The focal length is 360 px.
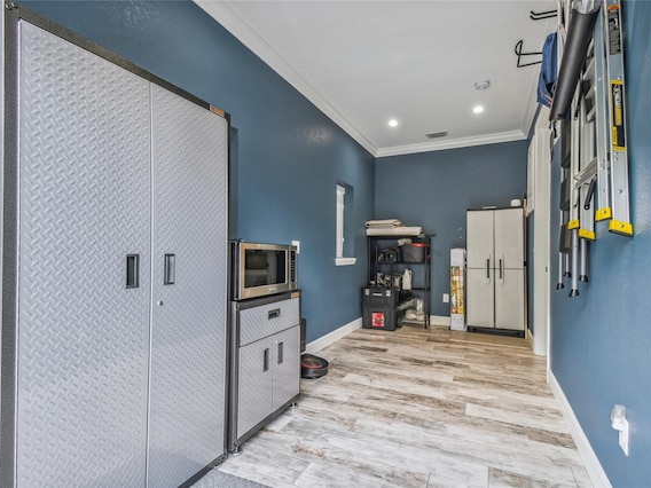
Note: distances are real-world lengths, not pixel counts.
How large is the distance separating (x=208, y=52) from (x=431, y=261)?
424cm

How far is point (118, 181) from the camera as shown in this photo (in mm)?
1360

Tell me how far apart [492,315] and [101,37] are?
16.1ft

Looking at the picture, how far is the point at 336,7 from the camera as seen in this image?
8.22ft

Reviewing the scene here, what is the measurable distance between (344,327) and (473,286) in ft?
6.24

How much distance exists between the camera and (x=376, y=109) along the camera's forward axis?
4.27 metres

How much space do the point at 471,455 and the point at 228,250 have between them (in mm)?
1721

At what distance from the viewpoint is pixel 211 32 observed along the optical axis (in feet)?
8.08

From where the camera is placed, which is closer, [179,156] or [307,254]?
[179,156]

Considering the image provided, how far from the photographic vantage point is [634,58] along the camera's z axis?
1200mm

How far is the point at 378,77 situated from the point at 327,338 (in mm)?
2839

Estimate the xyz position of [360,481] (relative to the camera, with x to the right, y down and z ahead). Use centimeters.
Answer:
(17, 115, 172)

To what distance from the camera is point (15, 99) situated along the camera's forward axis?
108 centimetres

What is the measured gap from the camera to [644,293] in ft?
3.85

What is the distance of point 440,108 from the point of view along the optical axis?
4.20 m

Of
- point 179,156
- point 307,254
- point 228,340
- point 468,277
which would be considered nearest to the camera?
point 179,156

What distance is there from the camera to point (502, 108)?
4.16 metres

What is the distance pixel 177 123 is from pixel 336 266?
9.92 feet

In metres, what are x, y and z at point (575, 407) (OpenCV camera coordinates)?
(1.48, 0.97, 2.08)

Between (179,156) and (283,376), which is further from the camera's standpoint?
(283,376)

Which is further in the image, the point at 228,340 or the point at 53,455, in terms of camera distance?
the point at 228,340

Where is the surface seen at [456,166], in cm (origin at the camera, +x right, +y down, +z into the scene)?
(200, -118, 540)

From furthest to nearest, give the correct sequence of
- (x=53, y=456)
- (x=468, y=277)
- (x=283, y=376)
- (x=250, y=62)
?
(x=468, y=277)
(x=250, y=62)
(x=283, y=376)
(x=53, y=456)
